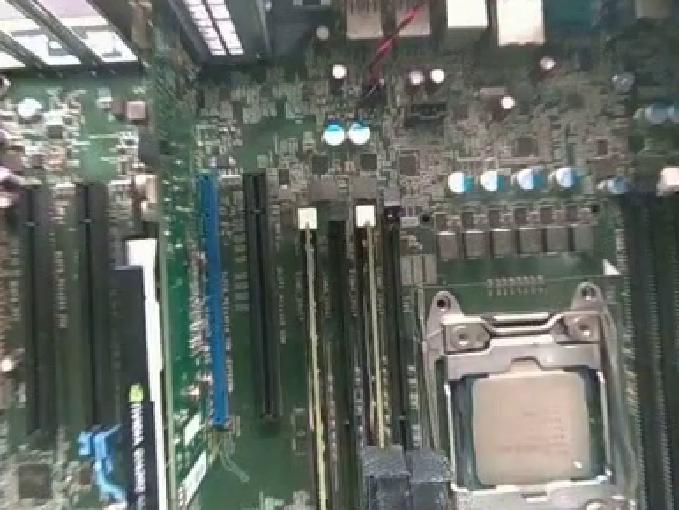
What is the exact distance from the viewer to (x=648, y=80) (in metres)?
0.27

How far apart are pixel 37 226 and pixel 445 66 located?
16.4cm

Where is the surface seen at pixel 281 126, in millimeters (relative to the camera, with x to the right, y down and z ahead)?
(-22, -49, 266)

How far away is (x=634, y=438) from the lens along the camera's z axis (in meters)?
0.27

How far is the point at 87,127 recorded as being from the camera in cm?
26.5

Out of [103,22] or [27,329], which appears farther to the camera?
[27,329]

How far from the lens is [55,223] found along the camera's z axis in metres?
0.26

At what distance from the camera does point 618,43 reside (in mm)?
270

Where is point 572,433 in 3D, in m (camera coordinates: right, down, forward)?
(0.087, 0.066, 0.261)

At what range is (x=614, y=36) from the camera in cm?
26.8

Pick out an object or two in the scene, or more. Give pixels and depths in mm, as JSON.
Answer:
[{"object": "square metal CPU socket", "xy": [529, 420], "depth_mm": 260}, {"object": "like stick", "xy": [311, 343], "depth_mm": 263}, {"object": "large green motherboard", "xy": [503, 161], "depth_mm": 268}]

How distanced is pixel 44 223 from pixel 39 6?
0.09m

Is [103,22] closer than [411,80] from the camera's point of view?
Yes

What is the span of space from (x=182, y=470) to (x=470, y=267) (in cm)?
12.8

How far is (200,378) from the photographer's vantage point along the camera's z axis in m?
0.23

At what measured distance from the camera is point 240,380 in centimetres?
26.6

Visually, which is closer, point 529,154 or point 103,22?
point 103,22

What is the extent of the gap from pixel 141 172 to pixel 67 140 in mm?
30
